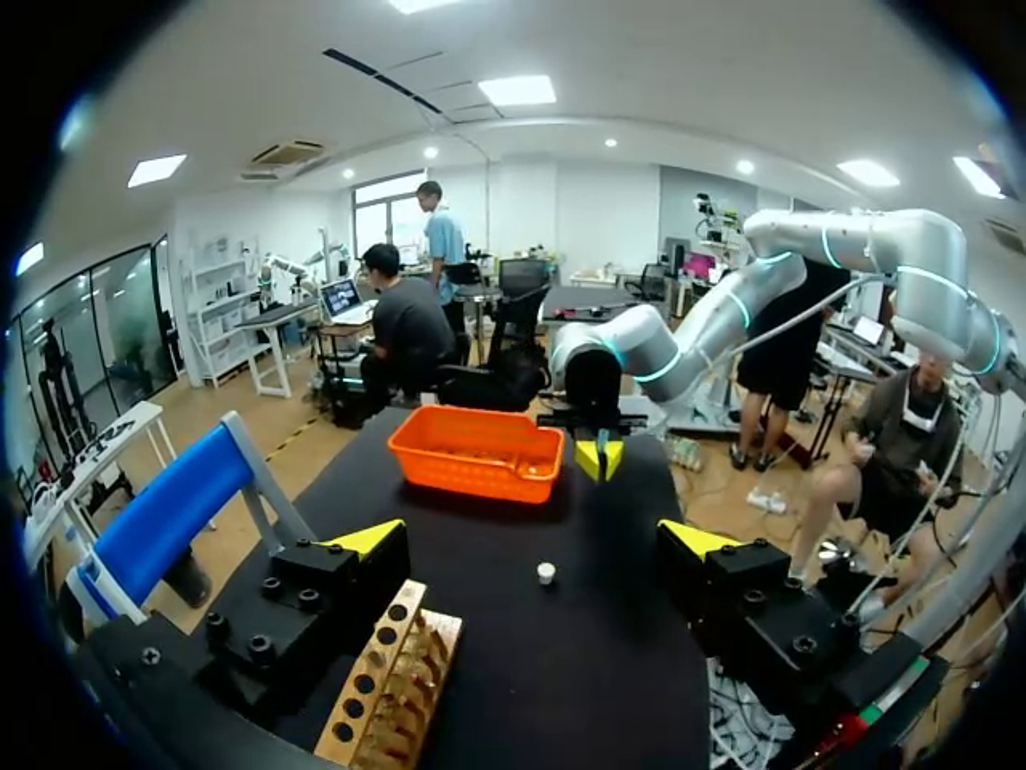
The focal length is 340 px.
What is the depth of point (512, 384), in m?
1.473
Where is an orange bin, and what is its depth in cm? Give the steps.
Position in the image: (500, 437)
Opposite edges: (390, 440), (562, 463)
Span in the image = sqrt((562 - 390)^2 + (463 - 440)^2) = 174 px
Actual span: about 32.1 cm
Distance from the camera = focal length * actual span / span in the image = 340 * 32.1 / 174 = 62.7 cm
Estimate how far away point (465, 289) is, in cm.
241.6
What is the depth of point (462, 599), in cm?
38.7
